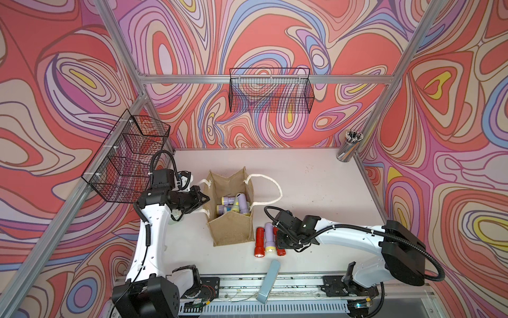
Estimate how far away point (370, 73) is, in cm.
90.9
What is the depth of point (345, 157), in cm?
113.4
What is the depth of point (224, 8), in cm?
73.4
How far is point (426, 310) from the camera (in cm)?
71.1
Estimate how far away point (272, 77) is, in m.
0.886
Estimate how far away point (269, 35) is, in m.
0.801
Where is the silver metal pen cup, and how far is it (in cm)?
(353, 138), 103.1 cm
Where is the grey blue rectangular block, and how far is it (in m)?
(263, 296), 0.697 m
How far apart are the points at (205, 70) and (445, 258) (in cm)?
120.5
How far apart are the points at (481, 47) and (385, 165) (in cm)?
54.6
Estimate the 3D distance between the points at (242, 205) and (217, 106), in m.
0.550
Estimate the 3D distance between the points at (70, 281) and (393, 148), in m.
1.338
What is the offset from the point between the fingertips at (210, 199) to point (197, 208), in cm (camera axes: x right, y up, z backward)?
-3.0, -2.3, 6.8
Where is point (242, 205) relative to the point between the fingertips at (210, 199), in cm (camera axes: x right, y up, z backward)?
12.1, -4.4, -9.1
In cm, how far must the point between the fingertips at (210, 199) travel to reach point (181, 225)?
27.8
